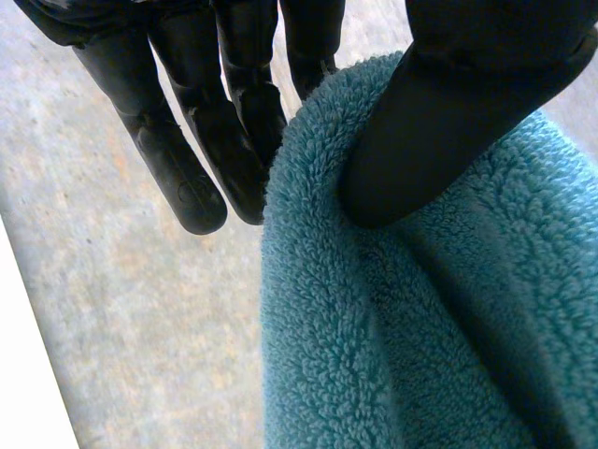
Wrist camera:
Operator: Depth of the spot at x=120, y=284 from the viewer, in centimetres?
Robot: 66.3 centimetres.
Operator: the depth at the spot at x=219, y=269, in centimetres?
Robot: 68.3 centimetres.
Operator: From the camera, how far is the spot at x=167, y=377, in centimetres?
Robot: 65.8 centimetres.
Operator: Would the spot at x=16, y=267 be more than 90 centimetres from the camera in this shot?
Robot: No.
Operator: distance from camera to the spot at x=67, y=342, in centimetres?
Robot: 64.5 centimetres.
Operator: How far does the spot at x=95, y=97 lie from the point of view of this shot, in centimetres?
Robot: 68.7 centimetres.
